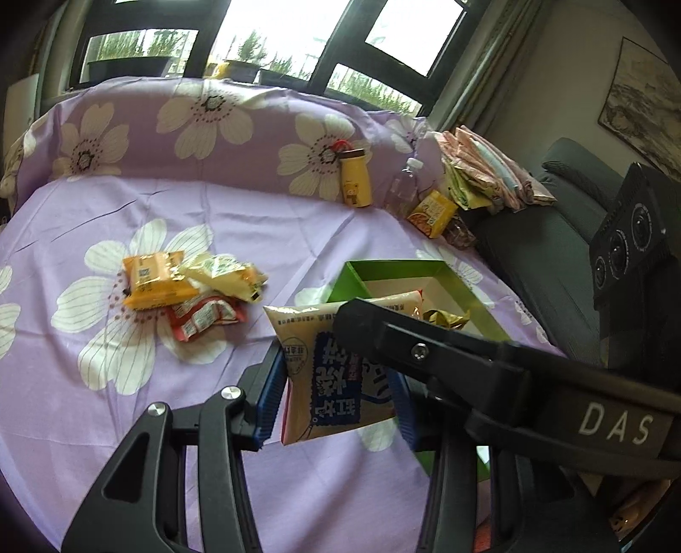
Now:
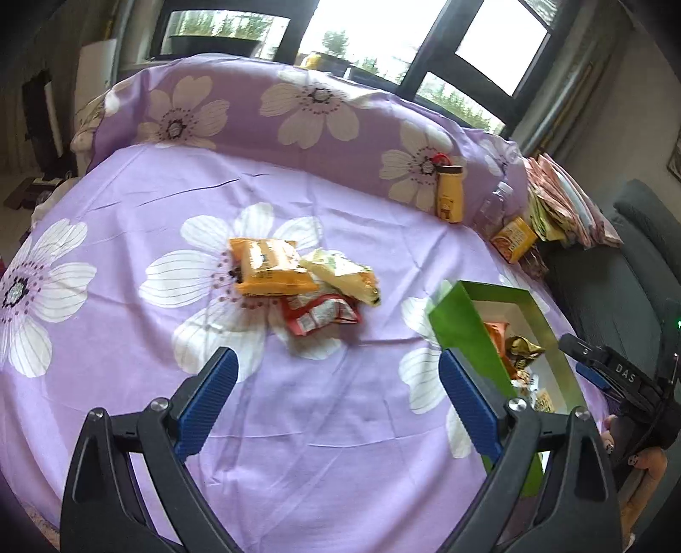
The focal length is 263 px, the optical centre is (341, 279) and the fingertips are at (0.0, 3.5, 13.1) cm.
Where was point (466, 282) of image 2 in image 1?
[354, 261]
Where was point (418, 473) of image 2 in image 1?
[327, 471]
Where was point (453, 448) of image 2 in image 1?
[366, 441]
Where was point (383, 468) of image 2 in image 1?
[285, 468]
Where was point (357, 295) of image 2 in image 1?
[237, 294]
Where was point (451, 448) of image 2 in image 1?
[364, 442]
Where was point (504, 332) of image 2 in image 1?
[419, 308]
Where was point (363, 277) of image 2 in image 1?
[241, 275]
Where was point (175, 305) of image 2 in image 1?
[80, 329]
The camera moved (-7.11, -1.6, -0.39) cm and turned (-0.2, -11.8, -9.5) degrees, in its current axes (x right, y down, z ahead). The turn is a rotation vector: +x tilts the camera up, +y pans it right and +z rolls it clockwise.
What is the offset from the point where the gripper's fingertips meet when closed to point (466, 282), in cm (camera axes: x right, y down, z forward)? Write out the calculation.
In image 1: (354, 261)
Lens distortion: too large to triangulate
Estimated depth ≈ 29.4 cm
Right of the camera ≈ 15.2 cm
Down from the camera ≈ 0.4 cm
Offset = (right, down, depth) - fingertips = (15.2, 0.4, 29.4) - (0.0, 3.5, 13.1) = (15.2, -3.1, 16.3) cm
Would the fingertips close on that exact spot? no
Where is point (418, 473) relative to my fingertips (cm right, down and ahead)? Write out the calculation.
In image 1: (327, 471)
Lens distortion: too large to triangulate
Estimated depth ≈ 18.2 cm
Right of the camera ≈ 7.0 cm
Down from the camera ≈ 17.7 cm
Offset = (right, down, depth) - fingertips = (7.0, 17.7, 18.2) - (0.0, 3.5, 13.1) = (7.0, 14.2, 5.1) cm
Would the fingertips close on that exact spot? no
